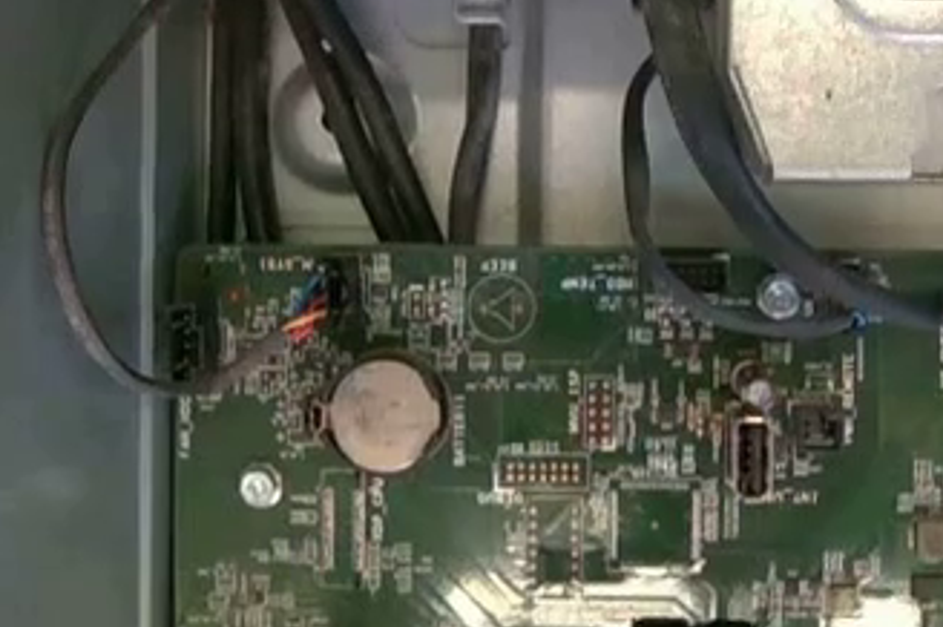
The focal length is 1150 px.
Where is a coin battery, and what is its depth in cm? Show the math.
Location: (386, 412)
Opposite edges: (342, 455), (430, 367)
Span in the image = sqrt((430 - 342)^2 + (455 - 367)^2) = 124 px
Physical span: about 2.2 cm
Depth = focal length * physical span / span in the image = 1150 * 2.2 / 124 = 20.4 cm
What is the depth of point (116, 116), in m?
0.19
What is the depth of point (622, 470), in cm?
20.9
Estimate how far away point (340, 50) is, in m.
0.21
